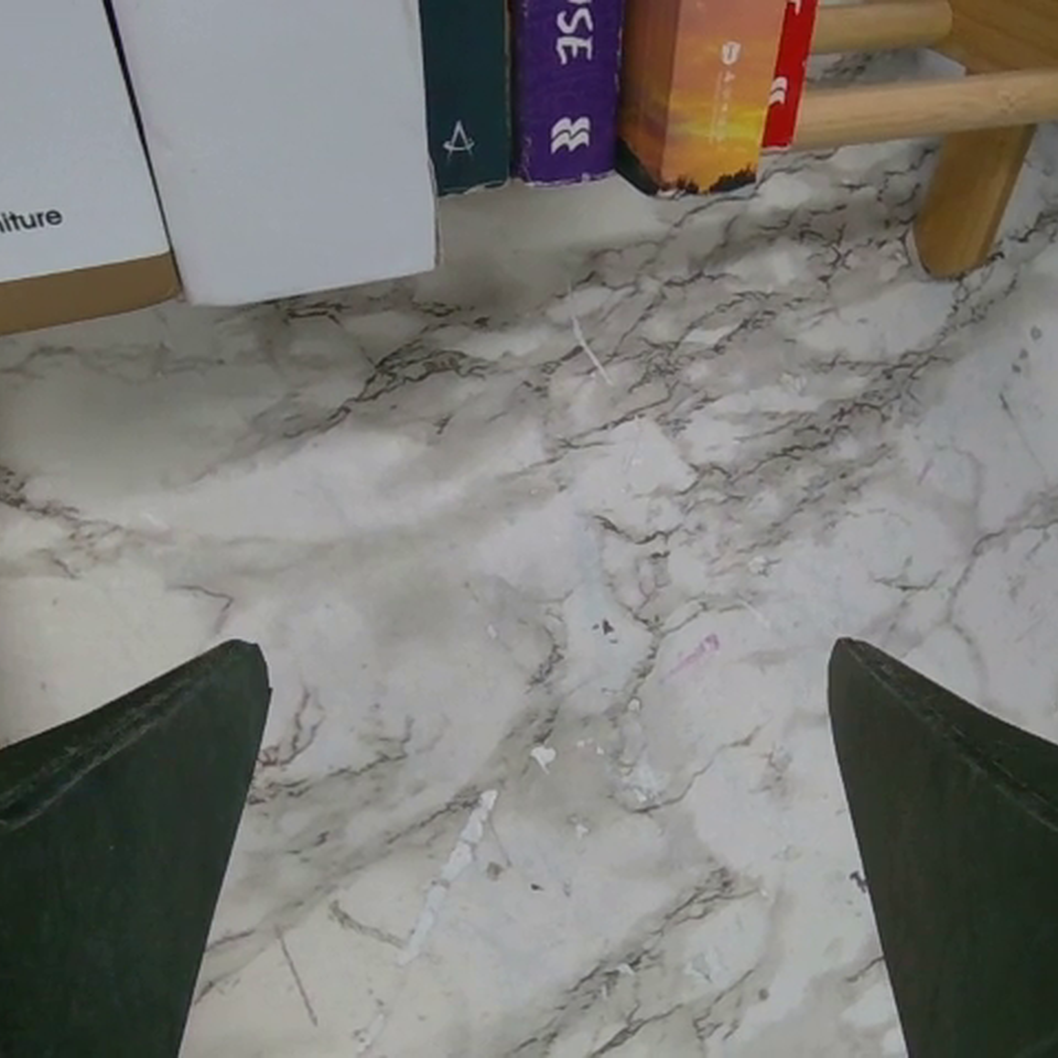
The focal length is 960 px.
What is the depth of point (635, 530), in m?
0.324
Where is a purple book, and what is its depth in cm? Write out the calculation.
Location: (578, 89)
Opposite edges: (514, 92), (618, 92)
Apparent span = 618 - 514 = 104 px
Actual span ~ 2.1 cm
Distance from the camera = focal length * actual span / apparent span = 960 * 2.1 / 104 = 19.4 cm
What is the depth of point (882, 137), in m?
0.262
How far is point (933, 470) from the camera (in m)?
0.369
